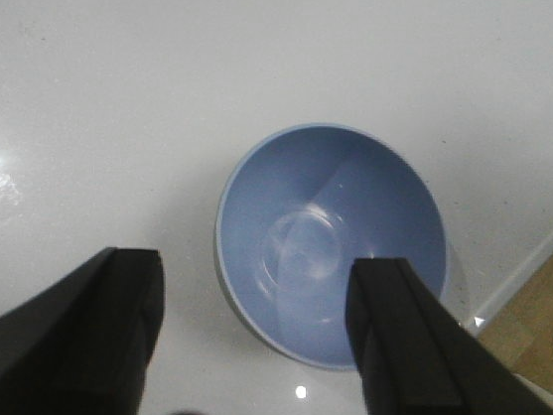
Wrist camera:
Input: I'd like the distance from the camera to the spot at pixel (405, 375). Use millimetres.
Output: Depth: 80 mm.
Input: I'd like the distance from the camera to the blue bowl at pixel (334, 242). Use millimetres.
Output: Depth: 322 mm.
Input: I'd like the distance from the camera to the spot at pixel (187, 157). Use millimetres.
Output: Depth: 338 mm.
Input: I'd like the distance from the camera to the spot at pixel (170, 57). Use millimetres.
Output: Depth: 354 mm.
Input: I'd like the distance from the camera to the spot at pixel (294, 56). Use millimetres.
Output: Depth: 366 mm.
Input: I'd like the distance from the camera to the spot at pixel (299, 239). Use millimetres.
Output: Depth: 317 mm.
